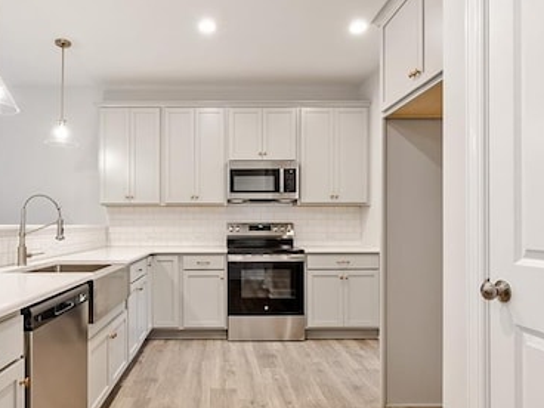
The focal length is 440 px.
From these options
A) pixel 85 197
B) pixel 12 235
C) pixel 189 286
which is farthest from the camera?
pixel 85 197

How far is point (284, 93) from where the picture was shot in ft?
16.8

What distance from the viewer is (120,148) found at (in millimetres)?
4600

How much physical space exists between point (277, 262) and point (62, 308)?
9.07 ft

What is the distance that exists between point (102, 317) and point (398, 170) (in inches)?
77.5

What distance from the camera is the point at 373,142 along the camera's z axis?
4.79m

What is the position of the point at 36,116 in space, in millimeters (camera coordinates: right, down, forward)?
(-2745, -1015, 4936)

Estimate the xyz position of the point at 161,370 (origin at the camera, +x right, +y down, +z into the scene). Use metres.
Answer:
(-0.86, 1.30, 3.26)

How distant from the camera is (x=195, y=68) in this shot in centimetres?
447

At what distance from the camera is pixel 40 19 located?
132 inches

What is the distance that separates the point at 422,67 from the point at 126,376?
9.09ft

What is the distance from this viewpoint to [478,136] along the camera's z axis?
149 centimetres

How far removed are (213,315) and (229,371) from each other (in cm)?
97

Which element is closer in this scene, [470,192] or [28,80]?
[470,192]

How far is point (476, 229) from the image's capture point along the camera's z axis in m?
1.49

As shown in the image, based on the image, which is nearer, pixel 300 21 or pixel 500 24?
pixel 500 24

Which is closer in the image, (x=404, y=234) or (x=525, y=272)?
(x=525, y=272)

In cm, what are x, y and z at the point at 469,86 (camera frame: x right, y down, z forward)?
(64, -38, 155)

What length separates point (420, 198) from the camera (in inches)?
111

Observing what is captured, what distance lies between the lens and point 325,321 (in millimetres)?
4281

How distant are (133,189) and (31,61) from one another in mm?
1565

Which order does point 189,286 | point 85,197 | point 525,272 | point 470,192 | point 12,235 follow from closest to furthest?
point 525,272, point 470,192, point 12,235, point 189,286, point 85,197

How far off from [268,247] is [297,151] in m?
1.07
